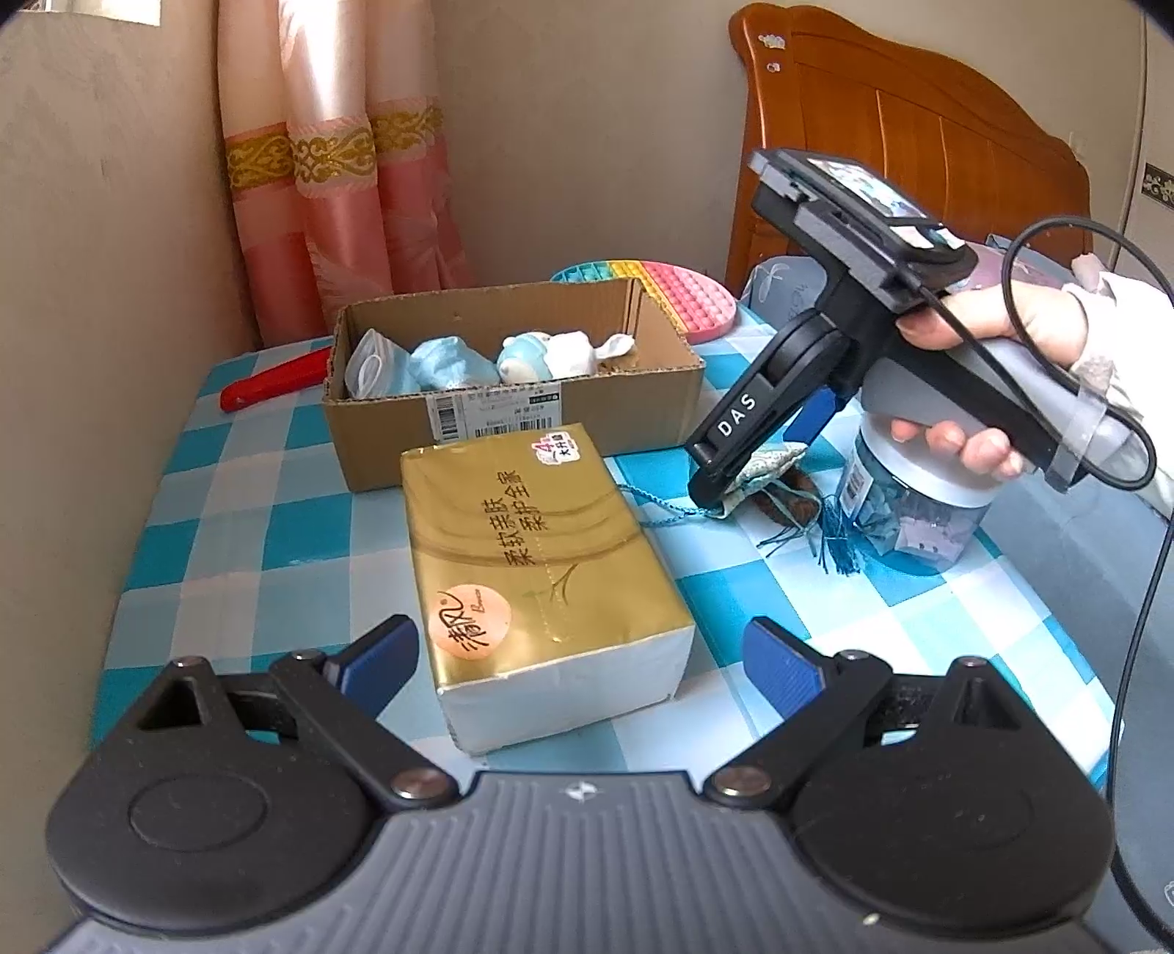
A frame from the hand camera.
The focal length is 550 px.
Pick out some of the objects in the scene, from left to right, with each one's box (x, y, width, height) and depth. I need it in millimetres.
- pink curtain: [218, 0, 253, 345], 380 mm
- brown cardboard box: [324, 279, 380, 213], 326 mm
- gold tissue box: [402, 424, 292, 330], 190 mm
- light blue stuffed toy: [409, 336, 91, 54], 305 mm
- light blue stuffed toy: [496, 331, 139, 54], 362 mm
- colorful pop-it toy: [552, 260, 185, 84], 523 mm
- clear plastic jar: [837, 415, 163, 160], 262 mm

